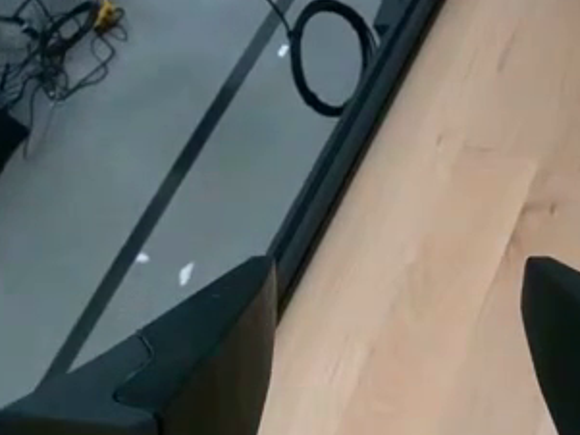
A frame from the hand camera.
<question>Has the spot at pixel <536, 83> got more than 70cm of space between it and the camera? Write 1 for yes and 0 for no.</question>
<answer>0</answer>
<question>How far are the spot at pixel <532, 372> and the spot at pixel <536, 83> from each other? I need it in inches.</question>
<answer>7.0</answer>
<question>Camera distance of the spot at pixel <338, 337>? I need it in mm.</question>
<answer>360</answer>
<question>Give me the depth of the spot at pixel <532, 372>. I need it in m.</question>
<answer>0.299</answer>
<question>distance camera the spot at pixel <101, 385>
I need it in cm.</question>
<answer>6.7</answer>
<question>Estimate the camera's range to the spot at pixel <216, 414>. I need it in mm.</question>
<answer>76</answer>
